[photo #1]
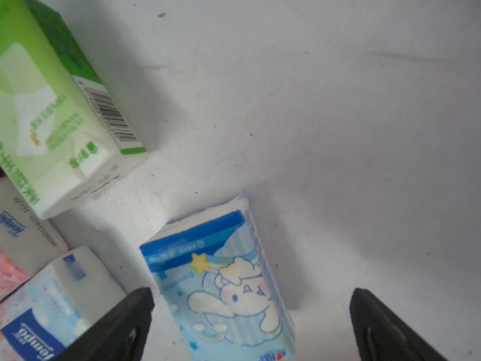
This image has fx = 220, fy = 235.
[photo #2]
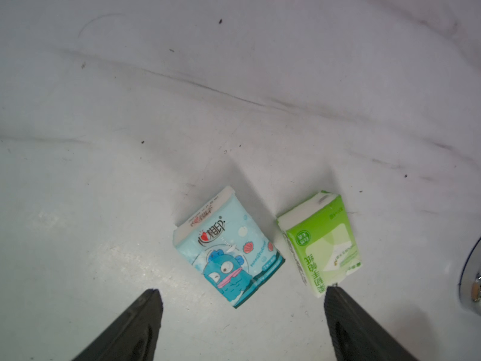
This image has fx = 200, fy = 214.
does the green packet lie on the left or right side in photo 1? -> left
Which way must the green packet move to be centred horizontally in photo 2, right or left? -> left
